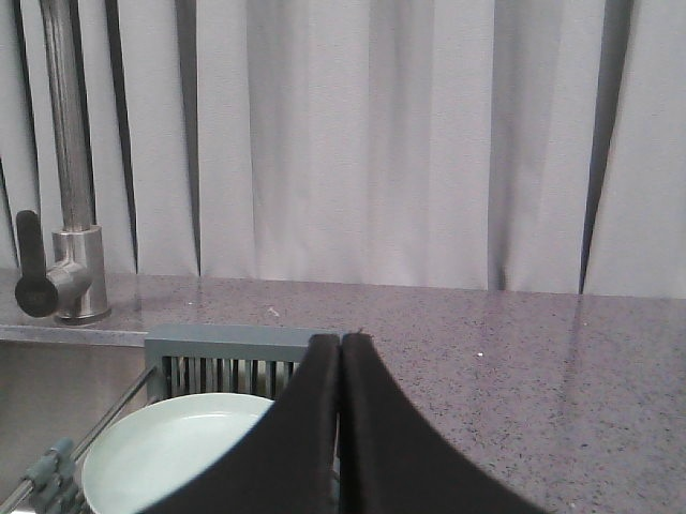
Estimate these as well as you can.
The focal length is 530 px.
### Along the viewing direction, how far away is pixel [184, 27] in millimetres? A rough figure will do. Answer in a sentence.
The camera is separated from pixel [184, 27] by 623 millimetres.

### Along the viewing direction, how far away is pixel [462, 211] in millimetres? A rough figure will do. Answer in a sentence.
The camera is separated from pixel [462, 211] by 664 millimetres.

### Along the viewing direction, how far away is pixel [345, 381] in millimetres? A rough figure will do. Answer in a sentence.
The camera is separated from pixel [345, 381] by 94 millimetres.

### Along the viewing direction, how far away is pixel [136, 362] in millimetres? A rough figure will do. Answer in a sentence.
The camera is separated from pixel [136, 362] by 509 millimetres.

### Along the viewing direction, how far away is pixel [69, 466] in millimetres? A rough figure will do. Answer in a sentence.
The camera is separated from pixel [69, 466] by 351 millimetres.

